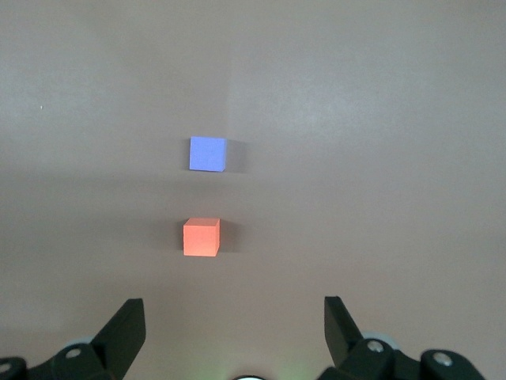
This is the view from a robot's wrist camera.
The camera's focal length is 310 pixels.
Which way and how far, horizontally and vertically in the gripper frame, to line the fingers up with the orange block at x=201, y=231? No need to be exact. Left: 0.09 meters, then down: 0.06 meters
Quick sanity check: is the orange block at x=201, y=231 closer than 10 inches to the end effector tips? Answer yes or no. No
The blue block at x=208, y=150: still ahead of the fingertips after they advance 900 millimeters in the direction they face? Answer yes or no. No
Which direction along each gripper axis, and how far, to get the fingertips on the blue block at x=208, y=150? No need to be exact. Left: 0.07 meters, then up: 0.09 meters, then forward: 0.40 meters
